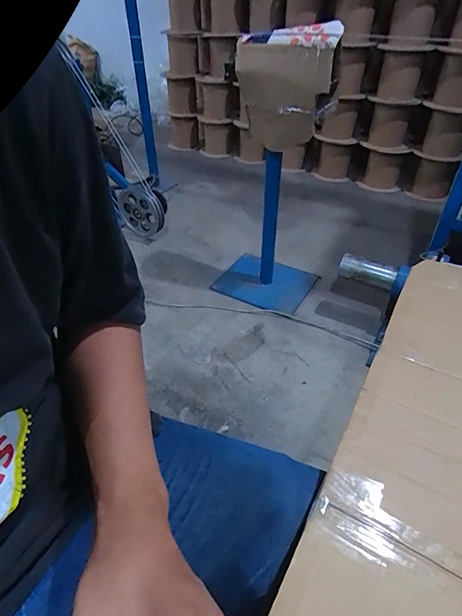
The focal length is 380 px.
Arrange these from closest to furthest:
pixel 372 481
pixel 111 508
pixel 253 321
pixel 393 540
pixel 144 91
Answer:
pixel 111 508
pixel 393 540
pixel 372 481
pixel 253 321
pixel 144 91

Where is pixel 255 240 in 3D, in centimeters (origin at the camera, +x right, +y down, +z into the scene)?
(14.0, -38.1, 213.1)

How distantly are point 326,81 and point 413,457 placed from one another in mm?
1143

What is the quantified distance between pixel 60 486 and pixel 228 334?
52.67 inches

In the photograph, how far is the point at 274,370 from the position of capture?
5.045 ft

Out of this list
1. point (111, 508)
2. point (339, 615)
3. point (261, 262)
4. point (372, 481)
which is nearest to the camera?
point (111, 508)

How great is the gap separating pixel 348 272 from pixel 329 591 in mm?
1435

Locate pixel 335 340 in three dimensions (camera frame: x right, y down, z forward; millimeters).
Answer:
(470, 148, 1697)

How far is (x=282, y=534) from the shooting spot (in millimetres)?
429

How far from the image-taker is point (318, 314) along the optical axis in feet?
5.98

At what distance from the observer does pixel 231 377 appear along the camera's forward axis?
1.50 meters

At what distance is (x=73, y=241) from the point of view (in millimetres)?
300

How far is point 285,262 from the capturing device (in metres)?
2.18

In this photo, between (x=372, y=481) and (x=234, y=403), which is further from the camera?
(x=234, y=403)

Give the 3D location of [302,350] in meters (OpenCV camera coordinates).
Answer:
(0.309, 0.183, 1.632)

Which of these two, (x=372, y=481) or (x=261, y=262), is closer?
(x=372, y=481)

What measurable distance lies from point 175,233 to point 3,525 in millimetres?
2159

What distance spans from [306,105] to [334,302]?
92.2 cm

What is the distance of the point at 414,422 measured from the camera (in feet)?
1.69

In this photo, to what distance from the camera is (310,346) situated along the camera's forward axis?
1646 mm

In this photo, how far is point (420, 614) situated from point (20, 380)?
16.18 inches

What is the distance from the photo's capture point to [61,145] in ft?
0.82

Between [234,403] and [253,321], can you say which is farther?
[253,321]
